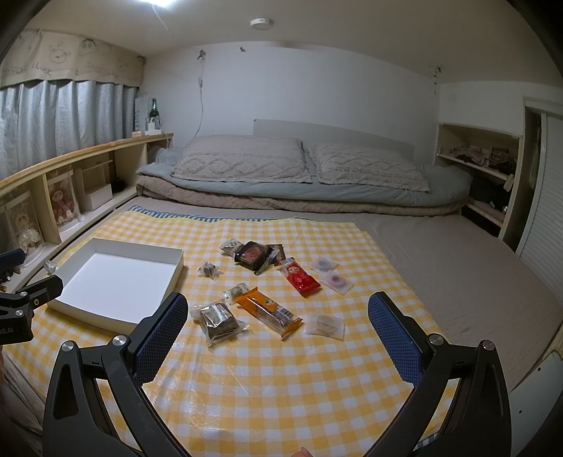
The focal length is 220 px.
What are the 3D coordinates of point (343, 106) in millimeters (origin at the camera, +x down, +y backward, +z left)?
(-799, -1193, -429)

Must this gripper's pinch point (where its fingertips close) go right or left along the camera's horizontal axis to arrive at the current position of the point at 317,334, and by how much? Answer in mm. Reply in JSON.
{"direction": "right", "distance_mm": 75}

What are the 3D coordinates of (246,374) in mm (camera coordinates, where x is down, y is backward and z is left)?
(224, -283, 47)

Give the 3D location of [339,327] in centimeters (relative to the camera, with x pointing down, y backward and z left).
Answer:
(18.8, -38.2, -12.2)

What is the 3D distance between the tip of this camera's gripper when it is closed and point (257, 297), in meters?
0.305

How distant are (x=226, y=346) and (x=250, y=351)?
0.043m

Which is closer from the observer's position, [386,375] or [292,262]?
[386,375]

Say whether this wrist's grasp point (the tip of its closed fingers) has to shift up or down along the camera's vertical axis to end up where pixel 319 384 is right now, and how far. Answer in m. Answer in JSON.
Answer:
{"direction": "down", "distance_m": 0.200}

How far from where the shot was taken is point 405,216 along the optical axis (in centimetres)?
97.7

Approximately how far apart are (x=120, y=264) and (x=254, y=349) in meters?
0.428

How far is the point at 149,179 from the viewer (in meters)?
0.923

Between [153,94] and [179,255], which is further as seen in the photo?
[153,94]

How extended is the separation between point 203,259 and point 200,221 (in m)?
0.236

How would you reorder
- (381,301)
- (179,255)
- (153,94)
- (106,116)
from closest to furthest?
(381,301)
(179,255)
(106,116)
(153,94)

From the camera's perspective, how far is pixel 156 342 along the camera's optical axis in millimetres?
71

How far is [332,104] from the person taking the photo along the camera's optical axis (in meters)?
1.188

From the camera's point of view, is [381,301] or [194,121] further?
[194,121]

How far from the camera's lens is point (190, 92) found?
1.126 metres

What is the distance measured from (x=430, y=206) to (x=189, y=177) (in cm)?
128.4

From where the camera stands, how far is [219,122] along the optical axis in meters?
1.238

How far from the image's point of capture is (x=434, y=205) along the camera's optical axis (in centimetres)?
98.5

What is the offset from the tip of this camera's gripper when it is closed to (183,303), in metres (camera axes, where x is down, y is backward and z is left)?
(0.001, 0.029, 0.049)

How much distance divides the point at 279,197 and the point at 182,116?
907 mm

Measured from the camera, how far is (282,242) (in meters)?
0.674

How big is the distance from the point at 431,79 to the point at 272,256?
1734 millimetres

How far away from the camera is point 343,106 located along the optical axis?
1.193 m

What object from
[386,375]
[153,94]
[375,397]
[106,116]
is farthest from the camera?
[153,94]
